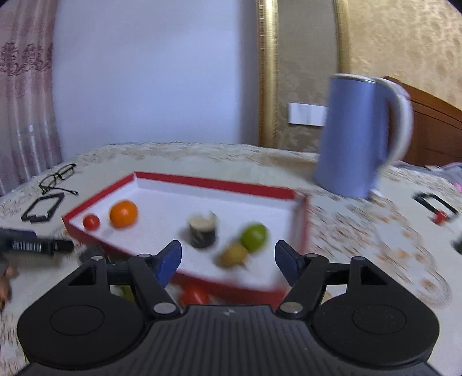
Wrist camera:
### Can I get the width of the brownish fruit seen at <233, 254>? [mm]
25 millimeters.

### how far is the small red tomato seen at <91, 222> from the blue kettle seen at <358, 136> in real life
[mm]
458 millimeters.

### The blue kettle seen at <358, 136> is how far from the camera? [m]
0.326 meters.

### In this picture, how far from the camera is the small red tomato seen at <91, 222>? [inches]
10.5 inches.

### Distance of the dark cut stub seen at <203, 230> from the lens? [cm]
23.7 centimeters.

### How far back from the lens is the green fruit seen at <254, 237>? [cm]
23.1 centimeters.

